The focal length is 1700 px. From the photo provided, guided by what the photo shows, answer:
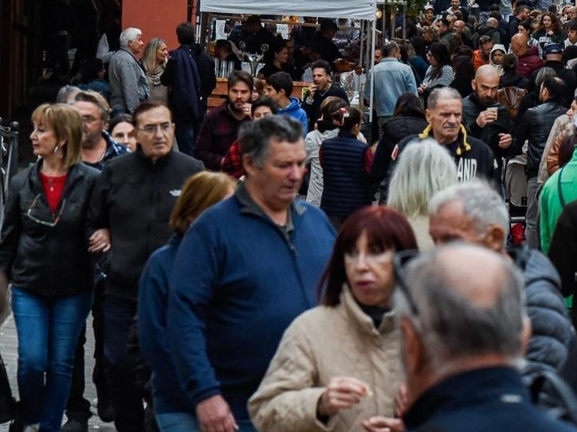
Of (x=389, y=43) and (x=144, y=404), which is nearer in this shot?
(x=144, y=404)

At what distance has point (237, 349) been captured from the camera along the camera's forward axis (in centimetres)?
566

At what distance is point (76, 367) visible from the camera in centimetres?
897

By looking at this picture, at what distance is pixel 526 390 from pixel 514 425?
127mm

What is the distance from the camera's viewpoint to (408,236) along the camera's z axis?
4.90 metres

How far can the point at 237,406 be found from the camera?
5.67m

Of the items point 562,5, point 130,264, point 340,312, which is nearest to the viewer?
point 340,312

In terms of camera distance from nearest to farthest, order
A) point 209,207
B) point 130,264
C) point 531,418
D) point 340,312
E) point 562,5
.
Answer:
point 531,418 < point 340,312 < point 209,207 < point 130,264 < point 562,5

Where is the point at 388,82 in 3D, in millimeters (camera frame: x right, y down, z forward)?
(1069, -1440, 18277)

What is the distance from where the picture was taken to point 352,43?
24884 mm

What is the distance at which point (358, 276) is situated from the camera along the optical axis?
15.8 feet

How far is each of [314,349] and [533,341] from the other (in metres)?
0.62

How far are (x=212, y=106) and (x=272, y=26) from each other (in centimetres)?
554

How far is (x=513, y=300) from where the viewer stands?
2.99 m

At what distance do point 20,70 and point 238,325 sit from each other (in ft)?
67.3

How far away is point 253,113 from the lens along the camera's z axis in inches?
460

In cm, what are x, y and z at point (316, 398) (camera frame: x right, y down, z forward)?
(8, 51, 471)

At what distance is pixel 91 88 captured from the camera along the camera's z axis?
15.9 meters

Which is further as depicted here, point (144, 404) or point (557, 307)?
point (144, 404)

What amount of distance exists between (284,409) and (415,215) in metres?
2.09

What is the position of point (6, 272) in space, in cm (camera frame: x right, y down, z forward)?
(-132, 26, 805)

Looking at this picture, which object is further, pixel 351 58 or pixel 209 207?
pixel 351 58

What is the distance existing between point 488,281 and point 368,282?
6.07 ft
